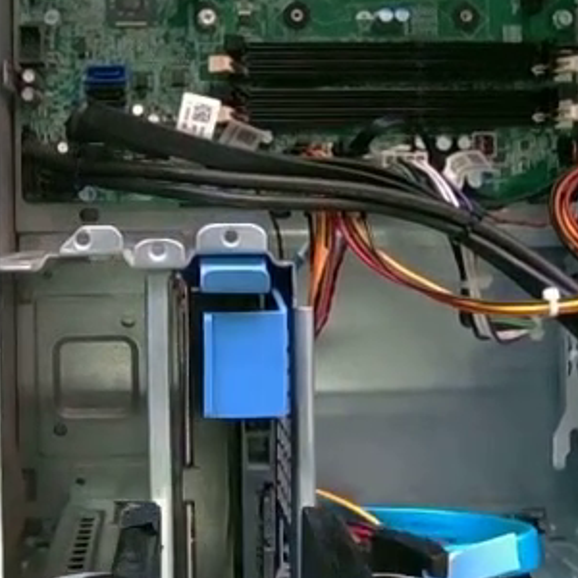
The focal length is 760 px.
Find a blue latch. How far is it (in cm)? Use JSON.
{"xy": [243, 341], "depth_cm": 18.7}
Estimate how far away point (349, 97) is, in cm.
32.2
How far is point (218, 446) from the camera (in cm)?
19.3
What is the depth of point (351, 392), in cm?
34.5
